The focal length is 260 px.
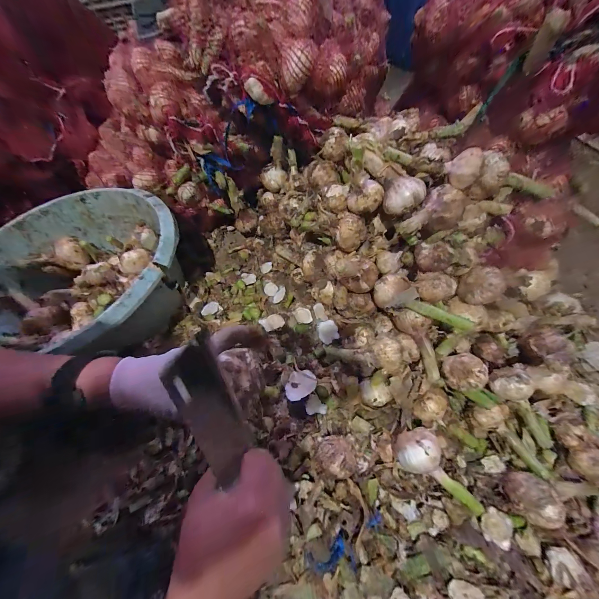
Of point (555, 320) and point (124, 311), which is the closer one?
point (124, 311)

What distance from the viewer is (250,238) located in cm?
61.3

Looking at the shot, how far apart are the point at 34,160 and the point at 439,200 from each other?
87.8cm

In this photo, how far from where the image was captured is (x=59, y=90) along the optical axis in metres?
0.604

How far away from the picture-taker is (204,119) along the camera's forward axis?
47.0 centimetres

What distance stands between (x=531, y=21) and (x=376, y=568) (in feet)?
2.287

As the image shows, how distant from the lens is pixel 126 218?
1.899 feet

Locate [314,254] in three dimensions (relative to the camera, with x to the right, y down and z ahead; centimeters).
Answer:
(2.7, -8.0, 46.4)

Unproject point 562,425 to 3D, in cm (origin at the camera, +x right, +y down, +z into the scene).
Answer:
(37.1, 17.8, 36.6)

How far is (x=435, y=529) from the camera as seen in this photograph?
0.337m

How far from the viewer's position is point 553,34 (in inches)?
11.96

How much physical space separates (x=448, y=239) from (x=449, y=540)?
16.09 inches

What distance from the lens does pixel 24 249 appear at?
1.745 ft

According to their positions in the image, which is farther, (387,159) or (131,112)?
(131,112)

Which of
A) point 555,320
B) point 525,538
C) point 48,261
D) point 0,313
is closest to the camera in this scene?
point 525,538

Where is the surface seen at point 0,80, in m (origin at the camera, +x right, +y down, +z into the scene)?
(-0.638, -0.466, 0.552)

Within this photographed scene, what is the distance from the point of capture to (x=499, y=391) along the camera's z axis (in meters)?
0.373

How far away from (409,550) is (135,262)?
623 millimetres

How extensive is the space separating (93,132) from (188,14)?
483mm

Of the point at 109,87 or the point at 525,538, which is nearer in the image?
the point at 525,538

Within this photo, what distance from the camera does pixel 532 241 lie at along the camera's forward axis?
441 millimetres

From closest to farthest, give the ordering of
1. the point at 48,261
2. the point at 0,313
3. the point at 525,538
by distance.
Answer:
the point at 525,538, the point at 0,313, the point at 48,261

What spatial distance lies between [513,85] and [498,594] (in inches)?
25.50
